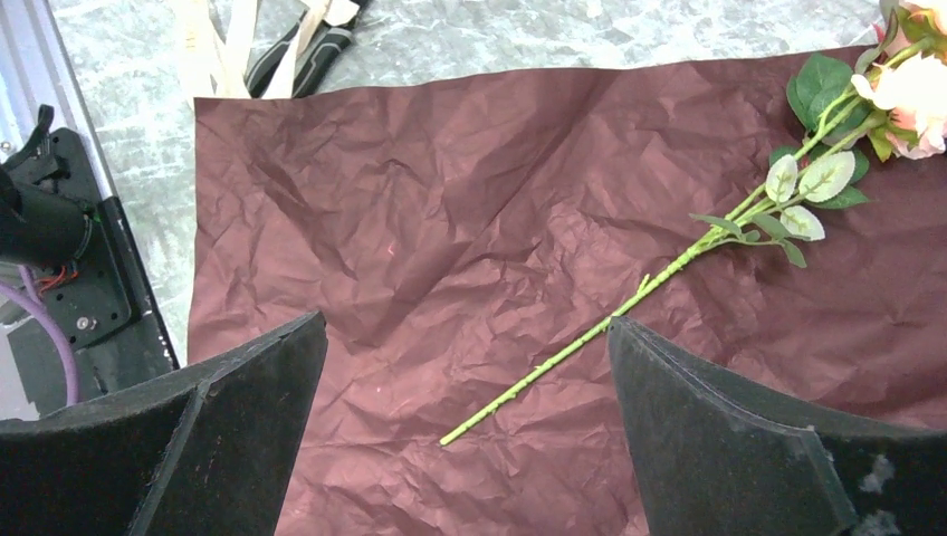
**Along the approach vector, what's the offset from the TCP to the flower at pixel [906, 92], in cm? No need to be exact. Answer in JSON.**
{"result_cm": 19}

